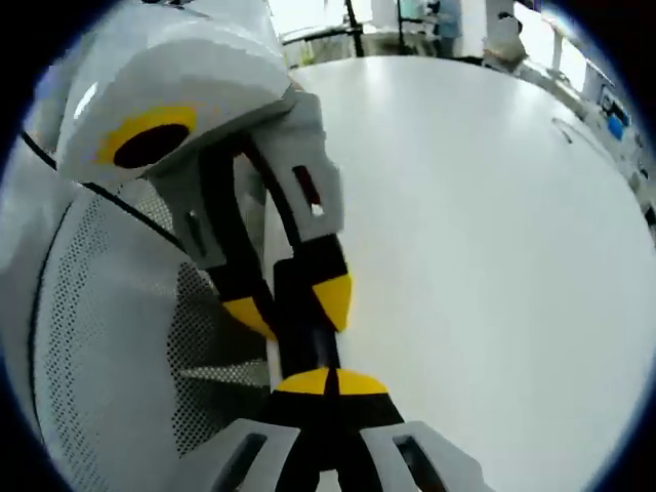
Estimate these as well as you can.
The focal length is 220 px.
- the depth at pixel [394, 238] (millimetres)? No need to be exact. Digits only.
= 164
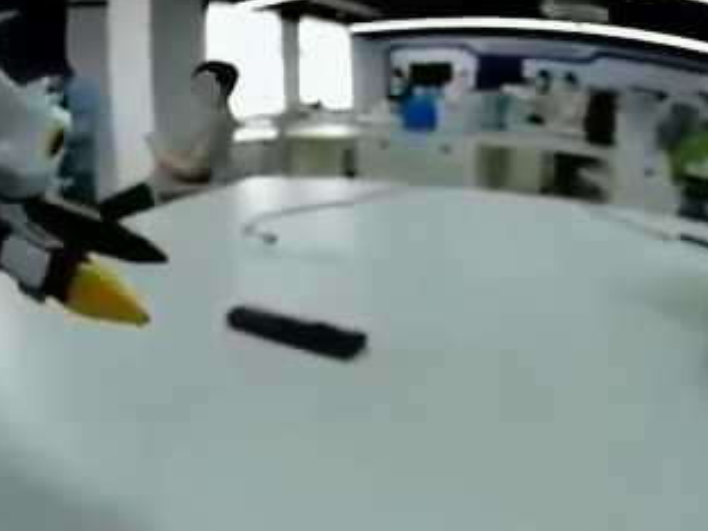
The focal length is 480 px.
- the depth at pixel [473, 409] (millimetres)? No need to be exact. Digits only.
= 327
